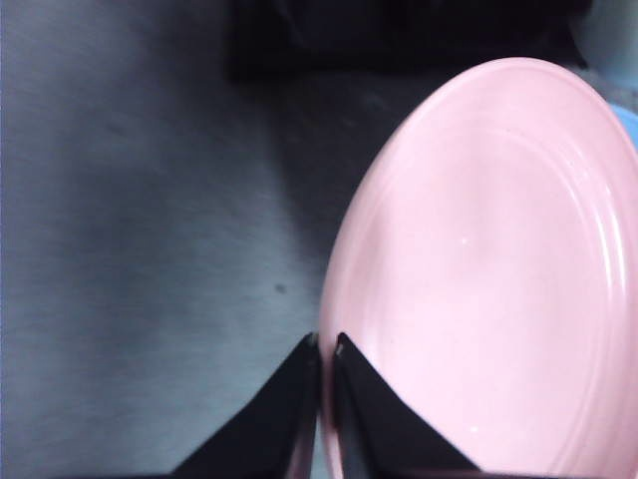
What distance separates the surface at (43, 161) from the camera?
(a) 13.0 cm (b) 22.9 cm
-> b
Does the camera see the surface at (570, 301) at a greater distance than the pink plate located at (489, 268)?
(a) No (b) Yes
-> b
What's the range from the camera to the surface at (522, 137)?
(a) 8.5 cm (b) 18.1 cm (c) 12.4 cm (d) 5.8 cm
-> b
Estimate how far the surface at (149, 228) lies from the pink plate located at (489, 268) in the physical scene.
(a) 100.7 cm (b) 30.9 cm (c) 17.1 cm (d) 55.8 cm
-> c
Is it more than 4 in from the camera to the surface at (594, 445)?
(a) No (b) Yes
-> b
